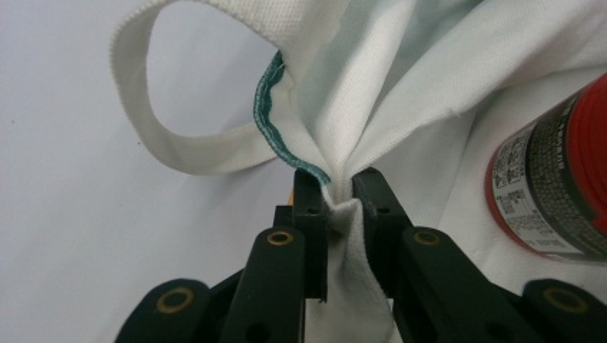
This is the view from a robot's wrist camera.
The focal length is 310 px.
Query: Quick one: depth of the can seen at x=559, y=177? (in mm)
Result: 96
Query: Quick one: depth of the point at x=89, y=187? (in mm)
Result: 175
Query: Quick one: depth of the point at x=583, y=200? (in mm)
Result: 89
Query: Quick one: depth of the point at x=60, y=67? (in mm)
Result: 196
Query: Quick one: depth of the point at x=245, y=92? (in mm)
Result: 176
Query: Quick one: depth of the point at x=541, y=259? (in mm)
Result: 137
